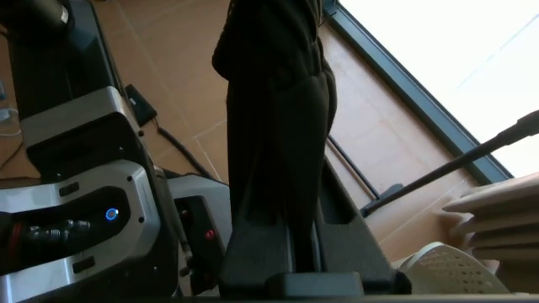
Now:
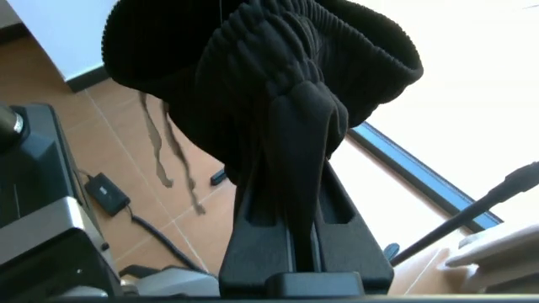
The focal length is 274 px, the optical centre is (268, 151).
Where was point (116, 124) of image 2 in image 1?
[145, 38]
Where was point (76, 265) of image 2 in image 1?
[118, 144]
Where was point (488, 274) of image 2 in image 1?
[482, 222]
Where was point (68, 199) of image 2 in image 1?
[111, 88]
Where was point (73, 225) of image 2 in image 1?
[116, 109]
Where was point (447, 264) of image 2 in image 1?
[444, 209]
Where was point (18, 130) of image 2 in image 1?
[65, 20]
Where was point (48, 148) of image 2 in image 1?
[91, 43]
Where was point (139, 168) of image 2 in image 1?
[165, 84]
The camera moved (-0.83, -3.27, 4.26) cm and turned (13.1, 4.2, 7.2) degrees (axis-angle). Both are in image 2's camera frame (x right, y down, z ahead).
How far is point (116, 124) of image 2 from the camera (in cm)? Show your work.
Same point in image 1: (145, 38)
Lens distortion: small
Corrected for the turn = (145, 38) rotated by (-13.1, -4.2, -7.2) degrees = (119, 120)
Parallax in y = 120 - 124 = -4 px, too small to triangulate
Estimated depth ≈ 143.9 cm
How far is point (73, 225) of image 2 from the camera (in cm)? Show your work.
Same point in image 1: (116, 109)
Lens distortion: small
Corrected for the turn = (116, 109) rotated by (-13.1, -4.2, -7.2) degrees = (88, 193)
Parallax in y = 193 - 225 = -32 px
Pixels from centre = 193 - 151 = 42 px
Depth = (focal length · move down - pixels from centre · move ahead) / parallax = (274 · (-3.27) - 42 · 4.26) / (-32) = (-895.98 - 178.92) / (-32) = -1074.9 / (-32) = 33.6 cm
